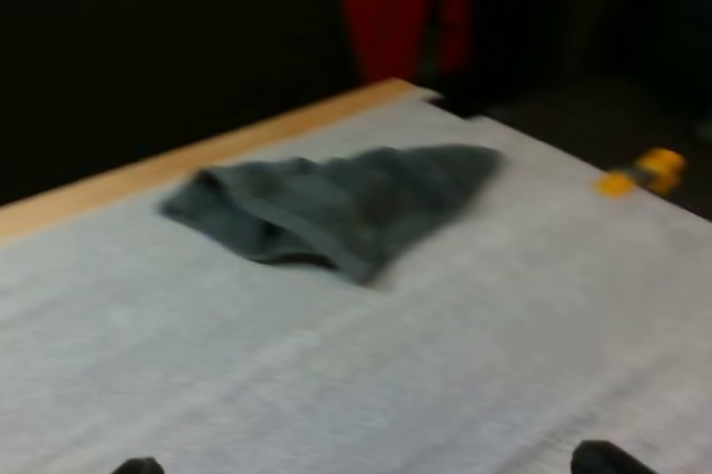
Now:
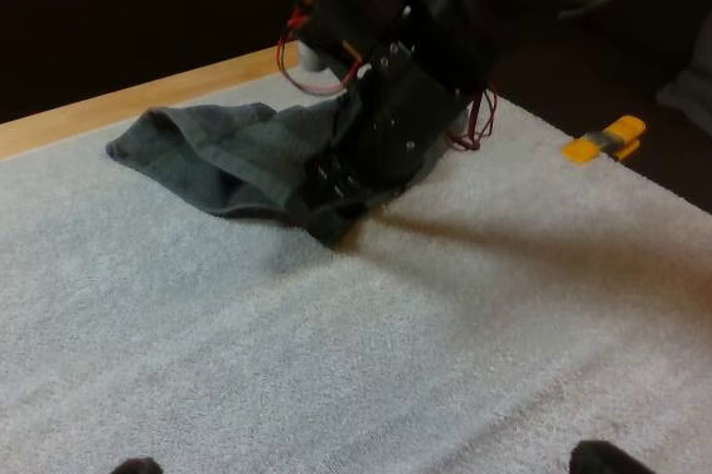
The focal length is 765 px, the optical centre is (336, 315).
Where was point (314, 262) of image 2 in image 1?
[350, 302]
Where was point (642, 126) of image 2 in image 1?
[679, 160]
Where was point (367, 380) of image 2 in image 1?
[401, 411]
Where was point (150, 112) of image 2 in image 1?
[199, 171]
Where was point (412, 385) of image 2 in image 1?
[446, 414]
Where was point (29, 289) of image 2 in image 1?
[84, 338]
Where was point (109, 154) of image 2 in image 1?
[159, 211]
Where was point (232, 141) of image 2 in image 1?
[274, 194]
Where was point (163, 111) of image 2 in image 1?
[210, 170]
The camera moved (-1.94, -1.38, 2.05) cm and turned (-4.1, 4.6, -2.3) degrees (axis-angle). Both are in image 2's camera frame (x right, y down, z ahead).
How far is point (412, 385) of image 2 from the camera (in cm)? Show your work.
Match in image 1: (446, 414)
Lens distortion: small
Corrected for the turn = (446, 414) rotated by (4.1, -4.6, 2.3) degrees = (380, 361)
Shift in x = 380 − 412 = -32 px
Pixels from centre = 380 − 336 = 44 px
Depth = (focal length × move right − pixels from centre × move ahead) / shift = (765 × (-1.94) − 44 × 2.05) / (-32) = (-1484.1 − 90.2) / (-32) = -1574.3 / (-32) = 49.2 cm
